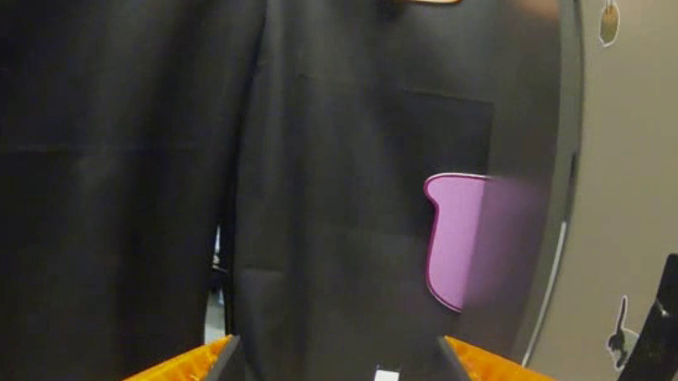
From where the picture was taken, the spot at pixel (627,8) is about 7.7 inches away.
The z-distance from the camera to the spot at pixel (530,187) is 14.1 inches.
In the depth comparison of the spot at pixel (530,22) and the spot at pixel (361,325), the closer one is the spot at pixel (530,22).
From where the picture was taken, the spot at pixel (124,179) is about 15.0 inches away.
Of the spot at pixel (300,124) and the spot at pixel (181,264), the lower depth value goes to the spot at pixel (181,264).
